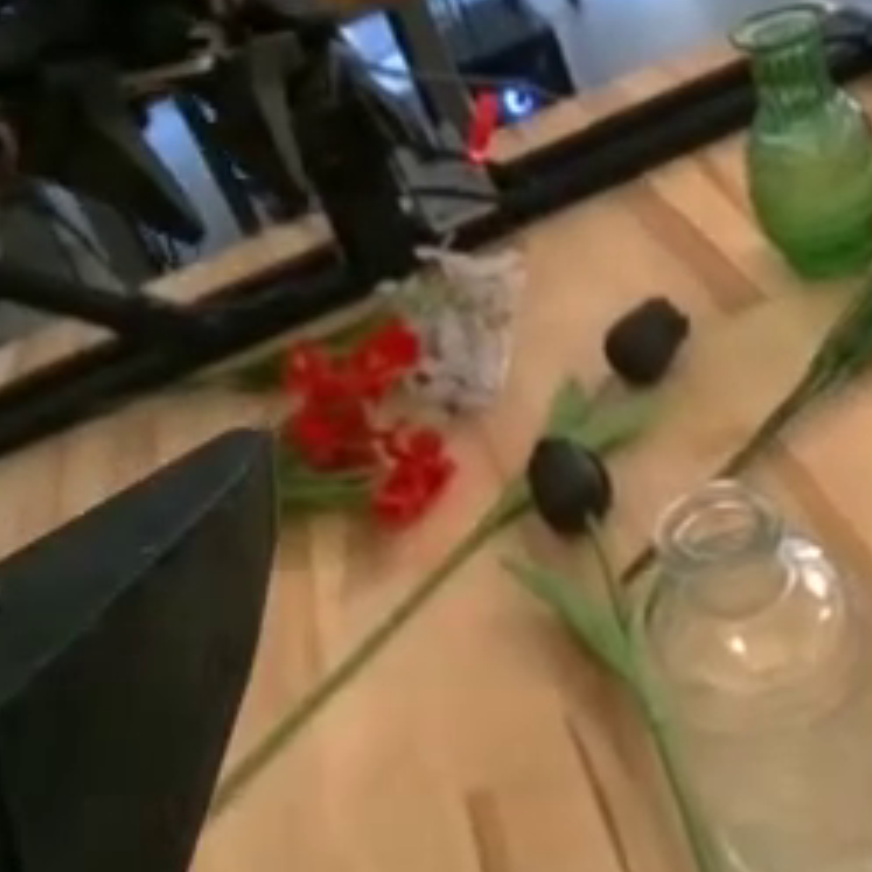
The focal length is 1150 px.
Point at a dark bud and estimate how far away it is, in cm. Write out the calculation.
Location: (569, 474)
Opposite edges: (558, 439), (581, 531)
Size in pixels = √((581 - 558)² + (531 - 439)²) = 95 px
Real size ≈ 4.0 cm
Depth = focal length × real size / size in pixels = 1150 × 4.0 / 95 = 48.4 cm
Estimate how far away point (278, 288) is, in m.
0.763
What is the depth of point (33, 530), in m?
0.659
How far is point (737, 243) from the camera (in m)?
0.653
